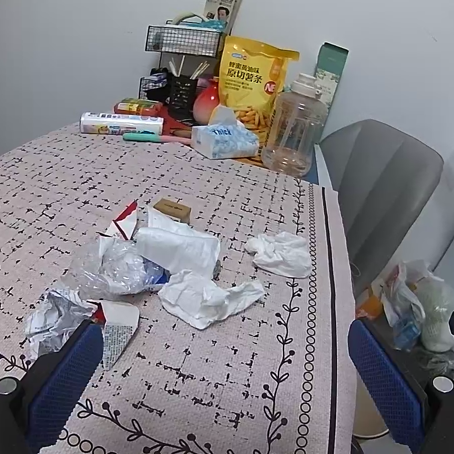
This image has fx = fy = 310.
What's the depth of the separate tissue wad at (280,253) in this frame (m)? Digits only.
0.375

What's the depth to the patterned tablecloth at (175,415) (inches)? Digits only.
8.5

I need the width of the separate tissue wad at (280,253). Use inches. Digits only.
2.1

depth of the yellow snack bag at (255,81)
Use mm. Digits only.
745

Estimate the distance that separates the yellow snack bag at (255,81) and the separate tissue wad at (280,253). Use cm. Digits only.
57.0

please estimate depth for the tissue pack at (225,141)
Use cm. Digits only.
64.3

